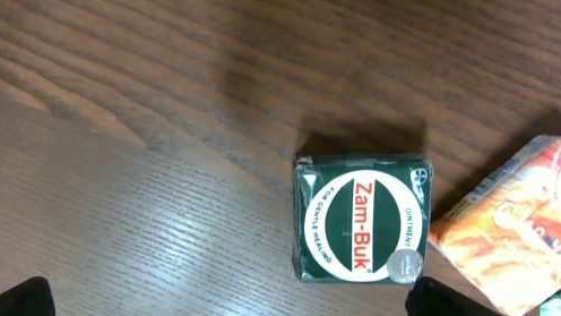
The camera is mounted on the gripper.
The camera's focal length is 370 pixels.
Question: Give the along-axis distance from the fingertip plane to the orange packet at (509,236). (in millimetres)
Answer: 65 millimetres

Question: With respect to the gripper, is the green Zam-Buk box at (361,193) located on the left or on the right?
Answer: right

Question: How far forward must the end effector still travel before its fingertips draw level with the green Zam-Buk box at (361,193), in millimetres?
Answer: 79 millimetres

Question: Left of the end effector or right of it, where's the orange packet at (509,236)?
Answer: right

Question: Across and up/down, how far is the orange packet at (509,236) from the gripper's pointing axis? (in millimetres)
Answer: 130 millimetres to the right; 28 millimetres down

